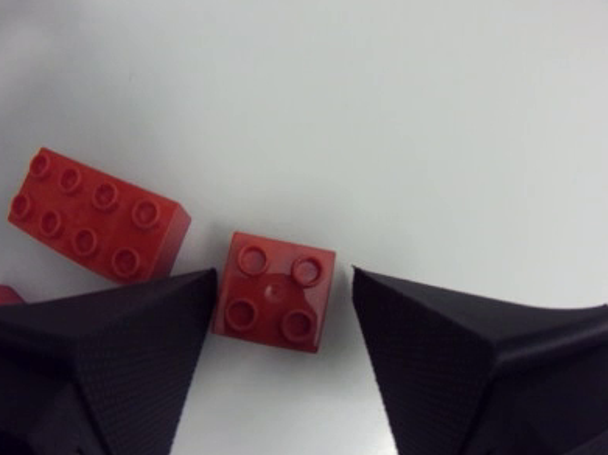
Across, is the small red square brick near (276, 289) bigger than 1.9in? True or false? False
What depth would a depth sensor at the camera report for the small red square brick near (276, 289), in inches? About 4.0in
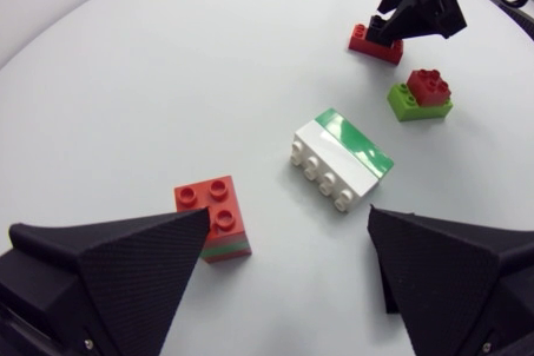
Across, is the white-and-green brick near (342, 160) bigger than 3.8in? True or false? False
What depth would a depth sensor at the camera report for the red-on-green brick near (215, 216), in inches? About 4.7in
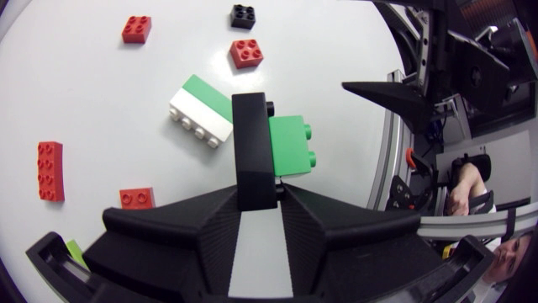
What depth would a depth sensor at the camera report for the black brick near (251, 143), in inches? About 4.3in
